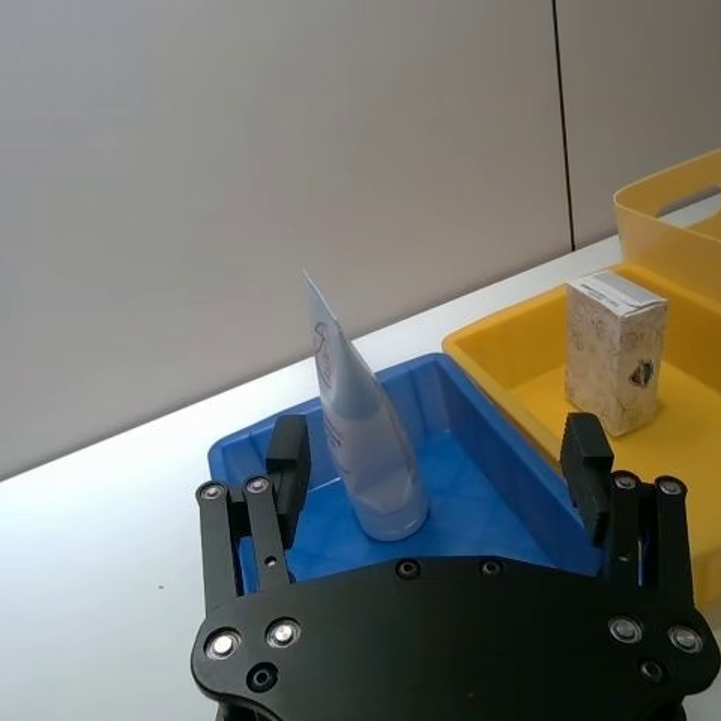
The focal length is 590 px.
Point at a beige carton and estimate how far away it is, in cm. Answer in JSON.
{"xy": [615, 316], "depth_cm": 36.6}
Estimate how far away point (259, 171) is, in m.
0.487
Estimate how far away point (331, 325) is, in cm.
29.1
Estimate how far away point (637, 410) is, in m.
0.405
